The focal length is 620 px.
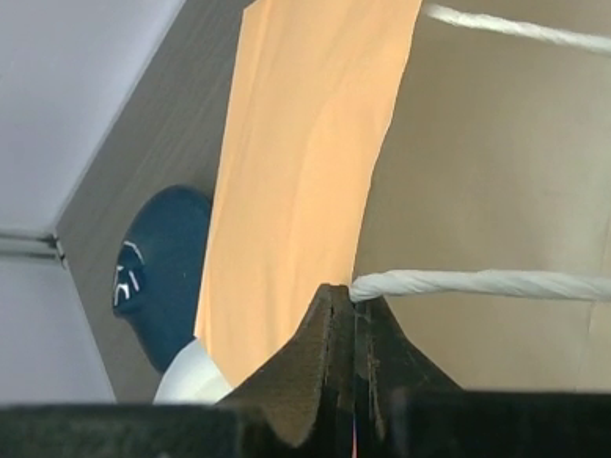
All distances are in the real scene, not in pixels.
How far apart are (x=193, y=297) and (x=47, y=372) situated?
0.889 ft

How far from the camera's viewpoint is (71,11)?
24.56 inches

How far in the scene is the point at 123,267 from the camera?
579mm

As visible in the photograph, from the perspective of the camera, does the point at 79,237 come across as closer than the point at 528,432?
No

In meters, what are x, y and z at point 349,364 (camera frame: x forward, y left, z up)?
(0.096, -0.007, -0.021)

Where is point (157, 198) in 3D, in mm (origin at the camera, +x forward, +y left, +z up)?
(557, 128, 27)

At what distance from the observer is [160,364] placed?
1.757ft

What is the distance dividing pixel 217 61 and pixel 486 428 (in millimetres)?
573

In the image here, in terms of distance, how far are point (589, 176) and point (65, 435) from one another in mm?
205

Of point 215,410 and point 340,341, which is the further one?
point 340,341

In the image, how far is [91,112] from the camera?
714 millimetres

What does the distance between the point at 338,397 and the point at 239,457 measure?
0.170 ft

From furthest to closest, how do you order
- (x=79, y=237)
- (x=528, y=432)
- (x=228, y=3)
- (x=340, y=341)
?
(x=79, y=237), (x=228, y=3), (x=340, y=341), (x=528, y=432)

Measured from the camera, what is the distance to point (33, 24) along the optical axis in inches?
24.27

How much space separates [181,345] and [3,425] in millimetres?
507

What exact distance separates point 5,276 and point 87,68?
27.1 centimetres

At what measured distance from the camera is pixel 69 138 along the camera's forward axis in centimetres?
72.8

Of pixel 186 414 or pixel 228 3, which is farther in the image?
pixel 228 3

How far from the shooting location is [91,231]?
0.70 m

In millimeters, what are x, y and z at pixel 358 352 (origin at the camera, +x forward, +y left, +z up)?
(102, -9, -20)

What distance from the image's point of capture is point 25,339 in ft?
2.34

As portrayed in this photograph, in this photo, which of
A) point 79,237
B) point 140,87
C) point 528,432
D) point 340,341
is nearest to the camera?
point 528,432

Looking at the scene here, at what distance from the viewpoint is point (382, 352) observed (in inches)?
3.93
